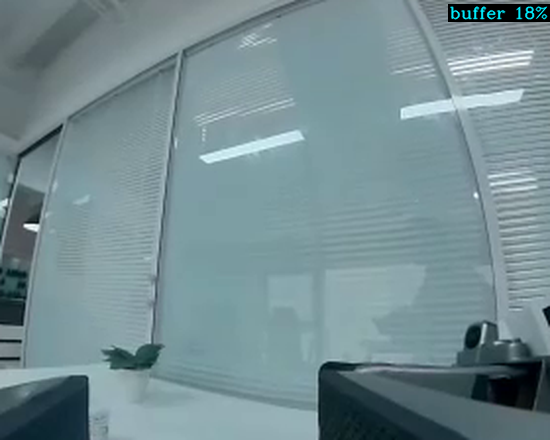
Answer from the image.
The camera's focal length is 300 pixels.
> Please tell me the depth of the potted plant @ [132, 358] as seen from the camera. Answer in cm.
About 67.4 cm
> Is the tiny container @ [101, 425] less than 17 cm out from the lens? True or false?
False
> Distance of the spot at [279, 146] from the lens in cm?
About 100.6 cm
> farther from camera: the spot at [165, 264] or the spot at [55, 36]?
The spot at [55, 36]
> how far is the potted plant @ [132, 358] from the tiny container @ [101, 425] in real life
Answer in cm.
About 28.7 cm
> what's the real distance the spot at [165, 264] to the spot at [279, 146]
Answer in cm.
About 60.0 cm
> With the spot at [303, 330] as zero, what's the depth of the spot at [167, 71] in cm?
About 60.1 cm
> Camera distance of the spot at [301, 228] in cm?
About 89.8 cm
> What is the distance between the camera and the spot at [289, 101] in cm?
About 104.4 cm
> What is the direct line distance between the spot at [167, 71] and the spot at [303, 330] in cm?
About 140.7 cm
